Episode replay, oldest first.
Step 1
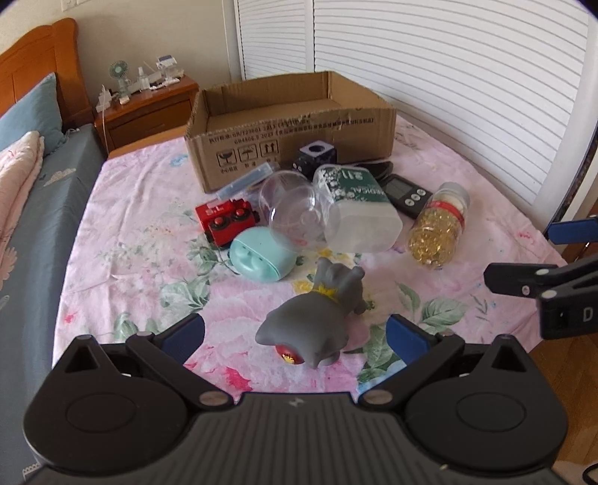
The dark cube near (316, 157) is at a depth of 0.275 m.
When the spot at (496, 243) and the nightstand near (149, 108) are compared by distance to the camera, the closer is the spot at (496, 243).
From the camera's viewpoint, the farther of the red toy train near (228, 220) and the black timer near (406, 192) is the black timer.
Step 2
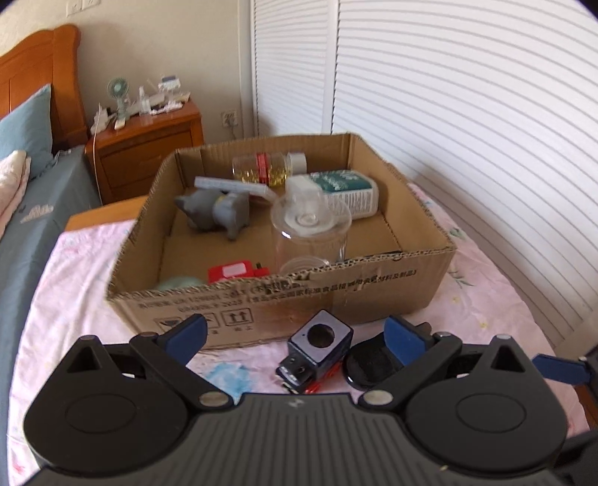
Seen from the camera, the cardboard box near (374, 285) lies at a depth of 0.187 m.
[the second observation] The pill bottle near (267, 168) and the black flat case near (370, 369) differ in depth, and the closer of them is the black flat case.
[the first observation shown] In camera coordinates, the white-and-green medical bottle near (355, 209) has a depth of 0.218 m.
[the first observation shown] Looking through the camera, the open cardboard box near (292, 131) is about 0.290 m away.
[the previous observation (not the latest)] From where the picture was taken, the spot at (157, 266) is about 0.252 m away.
